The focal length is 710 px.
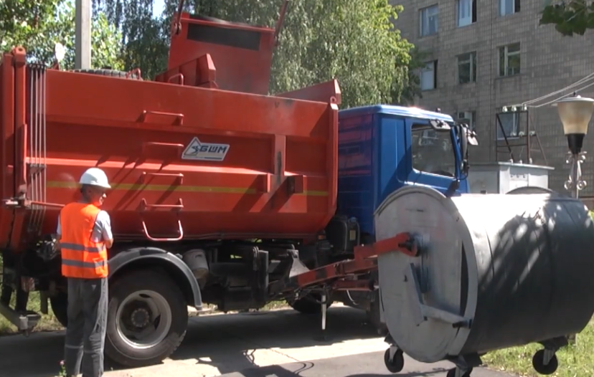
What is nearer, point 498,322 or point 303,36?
point 498,322

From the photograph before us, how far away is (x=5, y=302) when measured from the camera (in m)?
7.02

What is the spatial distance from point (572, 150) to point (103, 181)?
5.55 metres

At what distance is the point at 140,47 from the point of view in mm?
18057

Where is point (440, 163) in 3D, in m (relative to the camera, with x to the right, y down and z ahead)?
(1.71, -0.30, 8.45)

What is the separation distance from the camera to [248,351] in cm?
756

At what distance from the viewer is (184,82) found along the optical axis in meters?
7.80

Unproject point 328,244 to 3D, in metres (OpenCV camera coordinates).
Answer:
(0.36, 0.64, 8.09)

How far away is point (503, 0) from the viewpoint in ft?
93.2

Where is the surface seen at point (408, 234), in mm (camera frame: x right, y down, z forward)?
(854, 354, 5424)

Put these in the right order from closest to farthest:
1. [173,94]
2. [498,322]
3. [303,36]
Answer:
1. [498,322]
2. [173,94]
3. [303,36]

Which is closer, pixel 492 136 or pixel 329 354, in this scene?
pixel 329 354

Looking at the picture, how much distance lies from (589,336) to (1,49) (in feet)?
25.5

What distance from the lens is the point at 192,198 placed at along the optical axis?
685cm

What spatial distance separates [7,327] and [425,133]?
17.9 ft

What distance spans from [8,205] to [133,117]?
53.8 inches

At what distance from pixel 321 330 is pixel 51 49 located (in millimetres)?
5353

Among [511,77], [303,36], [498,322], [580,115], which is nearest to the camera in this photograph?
[498,322]

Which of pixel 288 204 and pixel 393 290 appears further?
pixel 288 204

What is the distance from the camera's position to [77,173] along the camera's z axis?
628 cm

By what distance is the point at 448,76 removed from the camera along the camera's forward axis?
99.9 ft

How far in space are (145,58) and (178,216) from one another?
39.3ft

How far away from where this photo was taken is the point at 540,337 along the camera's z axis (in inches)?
209
